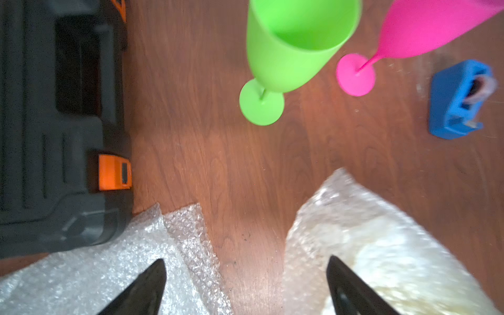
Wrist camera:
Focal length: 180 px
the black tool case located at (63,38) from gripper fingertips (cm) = 28.9
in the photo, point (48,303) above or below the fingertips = below
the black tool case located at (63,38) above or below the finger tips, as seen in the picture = above
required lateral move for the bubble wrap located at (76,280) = left
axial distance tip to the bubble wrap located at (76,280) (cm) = 7.0
